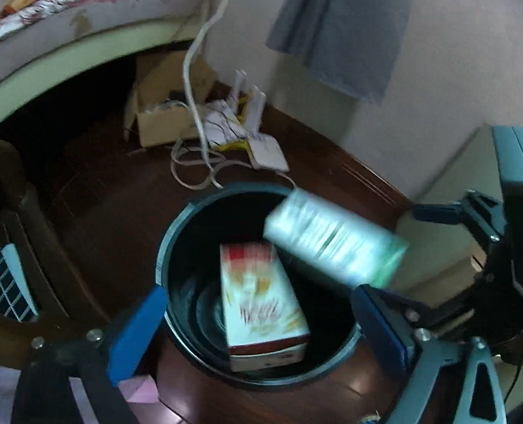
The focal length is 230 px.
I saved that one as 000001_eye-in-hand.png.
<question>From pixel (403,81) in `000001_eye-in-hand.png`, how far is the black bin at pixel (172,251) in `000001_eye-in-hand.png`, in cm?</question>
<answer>65</answer>
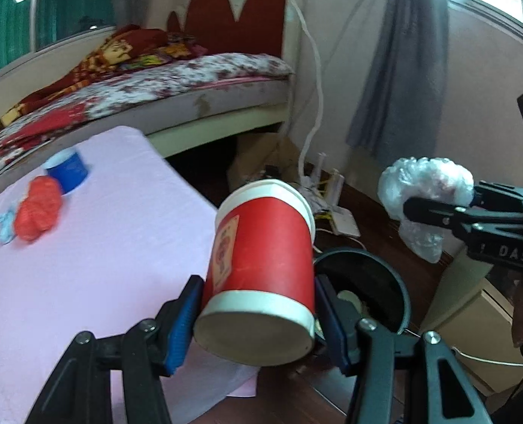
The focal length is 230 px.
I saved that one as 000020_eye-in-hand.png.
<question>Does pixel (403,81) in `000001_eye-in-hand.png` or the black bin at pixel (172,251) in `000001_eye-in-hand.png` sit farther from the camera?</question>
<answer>pixel (403,81) in `000001_eye-in-hand.png`</answer>
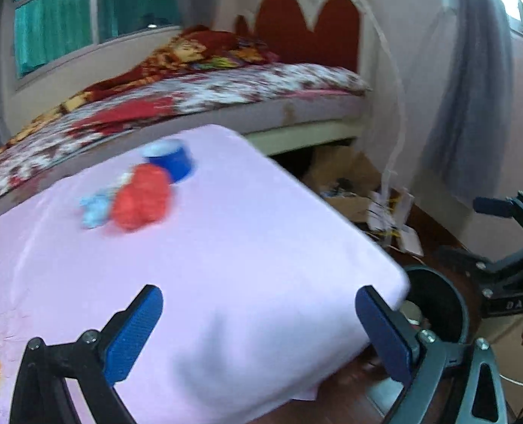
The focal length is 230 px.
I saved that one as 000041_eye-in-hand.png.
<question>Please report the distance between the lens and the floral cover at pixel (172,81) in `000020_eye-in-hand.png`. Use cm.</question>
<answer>58</answer>
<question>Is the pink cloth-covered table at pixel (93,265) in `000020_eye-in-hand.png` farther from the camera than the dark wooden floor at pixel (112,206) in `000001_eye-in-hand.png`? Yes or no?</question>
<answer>No</answer>
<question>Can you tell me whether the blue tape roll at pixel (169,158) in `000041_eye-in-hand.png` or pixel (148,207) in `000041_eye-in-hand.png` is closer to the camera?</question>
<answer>pixel (148,207) in `000041_eye-in-hand.png`</answer>
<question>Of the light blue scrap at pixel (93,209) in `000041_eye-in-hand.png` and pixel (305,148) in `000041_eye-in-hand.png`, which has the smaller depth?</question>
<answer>light blue scrap at pixel (93,209) in `000041_eye-in-hand.png`</answer>
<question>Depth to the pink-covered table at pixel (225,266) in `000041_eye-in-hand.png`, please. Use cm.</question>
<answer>22</answer>
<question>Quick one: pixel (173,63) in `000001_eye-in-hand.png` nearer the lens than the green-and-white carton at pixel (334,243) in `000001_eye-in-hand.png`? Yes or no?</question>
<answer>No</answer>
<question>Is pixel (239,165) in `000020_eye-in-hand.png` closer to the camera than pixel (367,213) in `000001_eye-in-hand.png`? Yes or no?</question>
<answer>No</answer>
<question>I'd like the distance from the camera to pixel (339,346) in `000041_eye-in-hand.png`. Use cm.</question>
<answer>16</answer>
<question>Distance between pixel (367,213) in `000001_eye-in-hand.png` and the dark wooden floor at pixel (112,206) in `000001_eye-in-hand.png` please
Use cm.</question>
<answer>72</answer>
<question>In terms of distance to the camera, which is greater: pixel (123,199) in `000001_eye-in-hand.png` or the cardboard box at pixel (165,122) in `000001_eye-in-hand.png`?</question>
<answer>cardboard box at pixel (165,122) in `000001_eye-in-hand.png`</answer>
